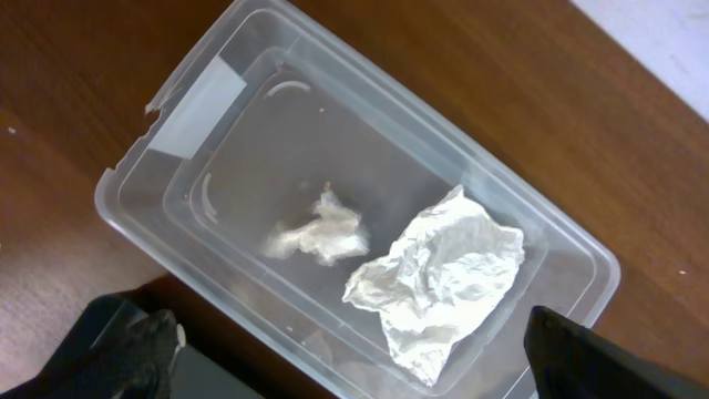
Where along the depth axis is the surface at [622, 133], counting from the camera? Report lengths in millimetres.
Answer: 341
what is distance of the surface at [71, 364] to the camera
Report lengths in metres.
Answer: 0.065
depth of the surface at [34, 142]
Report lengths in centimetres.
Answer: 33.6
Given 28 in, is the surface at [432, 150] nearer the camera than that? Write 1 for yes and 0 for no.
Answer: 1
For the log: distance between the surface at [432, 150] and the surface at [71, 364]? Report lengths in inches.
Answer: 11.7
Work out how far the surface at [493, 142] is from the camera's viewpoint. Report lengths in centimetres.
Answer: 34.1
